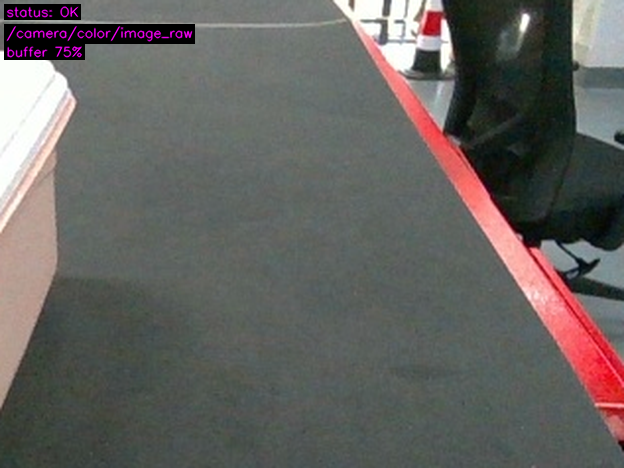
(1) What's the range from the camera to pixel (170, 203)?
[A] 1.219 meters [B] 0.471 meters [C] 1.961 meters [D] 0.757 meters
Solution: D
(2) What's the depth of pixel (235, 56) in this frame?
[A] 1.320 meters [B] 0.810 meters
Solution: A
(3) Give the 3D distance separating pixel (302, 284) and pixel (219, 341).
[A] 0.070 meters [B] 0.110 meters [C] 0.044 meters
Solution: B
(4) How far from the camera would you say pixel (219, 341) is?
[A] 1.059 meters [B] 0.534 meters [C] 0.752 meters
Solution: B
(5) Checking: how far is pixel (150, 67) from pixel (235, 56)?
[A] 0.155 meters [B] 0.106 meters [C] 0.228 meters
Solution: A
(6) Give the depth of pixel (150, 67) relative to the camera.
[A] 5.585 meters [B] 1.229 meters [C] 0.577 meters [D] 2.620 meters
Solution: B
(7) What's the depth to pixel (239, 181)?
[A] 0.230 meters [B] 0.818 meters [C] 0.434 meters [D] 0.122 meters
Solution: B
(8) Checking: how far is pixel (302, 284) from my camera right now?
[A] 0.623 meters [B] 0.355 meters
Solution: A
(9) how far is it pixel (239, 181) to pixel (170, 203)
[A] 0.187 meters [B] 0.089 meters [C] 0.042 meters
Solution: B
